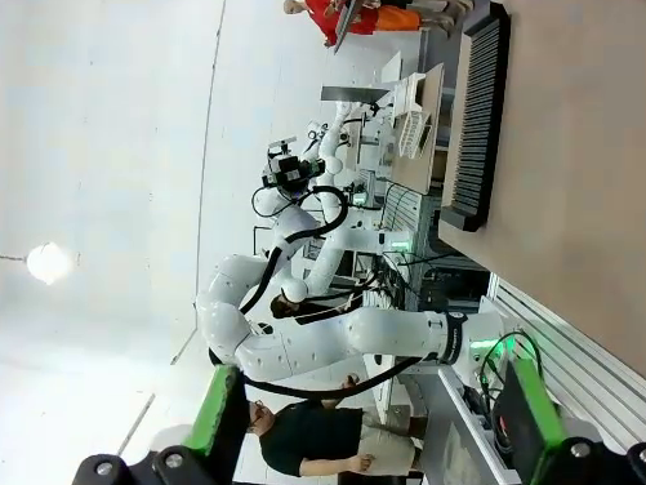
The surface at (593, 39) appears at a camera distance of 0.528 m.
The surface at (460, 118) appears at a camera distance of 1.097 m.
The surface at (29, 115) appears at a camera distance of 4.790 m.
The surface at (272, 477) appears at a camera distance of 3.098 m.
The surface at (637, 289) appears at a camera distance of 0.430 m.
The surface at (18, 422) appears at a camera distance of 3.117 m.
